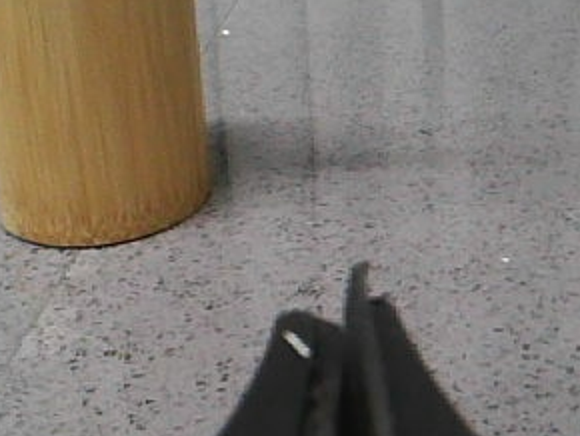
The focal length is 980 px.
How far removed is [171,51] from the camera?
33.6cm

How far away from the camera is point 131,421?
27.1 cm

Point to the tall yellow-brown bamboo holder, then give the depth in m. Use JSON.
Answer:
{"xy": [81, 47], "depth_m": 0.321}

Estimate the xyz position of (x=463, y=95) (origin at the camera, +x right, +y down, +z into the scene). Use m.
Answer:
(0.083, -0.059, 0.465)

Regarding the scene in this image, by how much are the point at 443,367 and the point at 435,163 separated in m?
0.137

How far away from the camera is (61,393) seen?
0.285 m

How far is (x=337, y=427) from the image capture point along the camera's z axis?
93 millimetres

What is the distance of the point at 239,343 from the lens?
299mm

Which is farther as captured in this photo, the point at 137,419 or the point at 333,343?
the point at 137,419

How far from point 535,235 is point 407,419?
26.4 cm

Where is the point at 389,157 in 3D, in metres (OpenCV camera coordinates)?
(0.041, -0.025, 0.408)

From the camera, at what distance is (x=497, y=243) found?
1.114 ft

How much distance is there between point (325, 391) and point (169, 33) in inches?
10.03

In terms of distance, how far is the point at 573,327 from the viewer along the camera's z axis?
0.960ft

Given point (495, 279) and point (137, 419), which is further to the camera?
point (495, 279)

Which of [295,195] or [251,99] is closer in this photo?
[295,195]

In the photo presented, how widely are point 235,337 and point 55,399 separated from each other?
0.054 meters

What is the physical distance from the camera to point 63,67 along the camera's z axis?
0.323 metres
